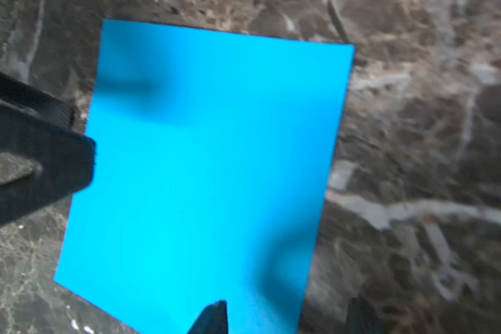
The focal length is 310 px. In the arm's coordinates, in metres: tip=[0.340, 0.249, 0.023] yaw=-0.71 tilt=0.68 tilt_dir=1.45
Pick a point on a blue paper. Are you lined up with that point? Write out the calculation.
Blue paper: at (215, 113)
Going straight down, the gripper lands at: (298, 300)
Offset right in the image ~ -0.034 m
Offset up in the image ~ 0.063 m
Image right, in the arm's axes = (cos(yaw), sin(yaw)) = (cos(-0.71), sin(-0.71)) = (0.758, -0.652)
Image up, in the arm's axes = (-sin(yaw), cos(yaw)) = (0.652, 0.758)
Move = offset right * image right + offset up * image up = -0.034 * (0.758, -0.652) + 0.063 * (0.652, 0.758) = (0.015, 0.070) m
Target = tip + move = (0.340, 0.249) + (0.015, 0.070) = (0.355, 0.319) m
Length of the move = sqrt(0.015**2 + 0.070**2) = 0.072 m
Lined up (within 0.02 m)? 0.072 >= 0.02, so no
